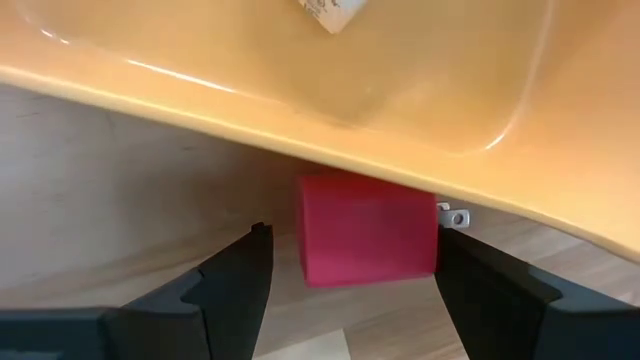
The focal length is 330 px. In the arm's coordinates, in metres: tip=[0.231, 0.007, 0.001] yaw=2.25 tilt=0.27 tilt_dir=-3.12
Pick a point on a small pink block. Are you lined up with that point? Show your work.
Small pink block: at (369, 242)
Where the gripper would land: (356, 236)
Offset right in the picture ~ 0.000 m
Offset up in the picture ~ 0.003 m
Picture right, in the arm's axes = (cos(yaw), sin(yaw)) = (cos(2.25), sin(2.25)) = (-0.628, 0.778)
Picture up, in the arm's axes = (-sin(yaw), cos(yaw)) = (-0.778, -0.628)
Move = offset right * picture right + offset up * picture up = 0.000 * (-0.628, 0.778) + 0.003 * (-0.778, -0.628) = (-0.002, -0.002) m
New position = tip + move = (0.231, 0.007) + (-0.002, -0.002) = (0.229, 0.005) m
Length of the move = sqrt((-0.002)**2 + (-0.002)**2) = 0.003 m
Lined up (within 0.02 m)? 0.003 < 0.02, so yes
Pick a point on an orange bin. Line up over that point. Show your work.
Orange bin: at (300, 90)
Where the gripper would land: (356, 236)
Offset right in the picture ~ -0.017 m
Offset up in the picture ~ 0.049 m
Picture right, in the arm's axes = (cos(yaw), sin(yaw)) = (cos(2.25), sin(2.25)) = (-0.628, 0.778)
Picture up, in the arm's axes = (-sin(yaw), cos(yaw)) = (-0.778, -0.628)
Move = offset right * picture right + offset up * picture up = -0.017 * (-0.628, 0.778) + 0.049 * (-0.778, -0.628) = (-0.027, -0.044) m
New position = tip + move = (0.231, 0.007) + (-0.027, -0.044) = (0.204, -0.037) m
Length of the move = sqrt((-0.027)**2 + (-0.044)**2) = 0.052 m
Lined up already (within 0.02 m)? 0.052 >= 0.02, so no
